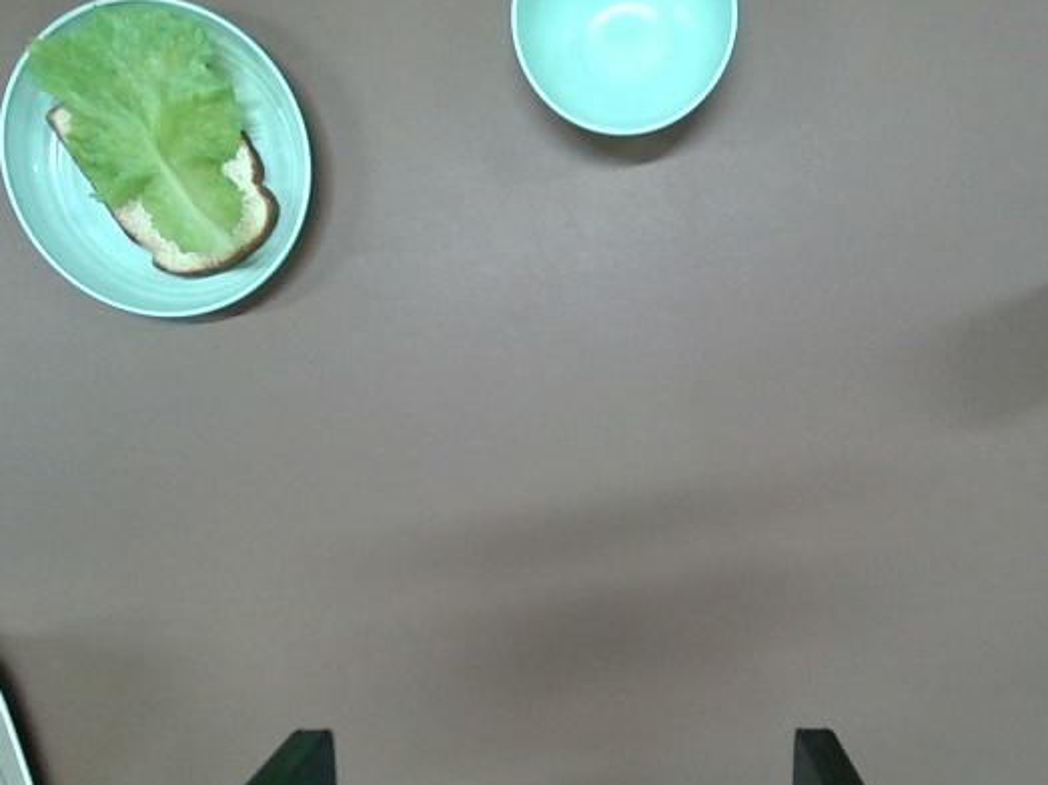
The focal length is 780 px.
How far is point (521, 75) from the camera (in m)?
0.51
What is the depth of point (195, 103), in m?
0.48
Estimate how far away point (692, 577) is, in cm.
56.9
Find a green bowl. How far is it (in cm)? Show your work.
Pixel: (624, 45)
Edges: (515, 50), (732, 50)
Span in the image = 732 - 515 = 217 px
True span ≈ 13.1 cm
Distance = focal length · true span / span in the image = 780 · 13.1 / 217 = 47.1 cm
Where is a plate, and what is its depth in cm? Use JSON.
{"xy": [73, 229], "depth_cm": 51.6}
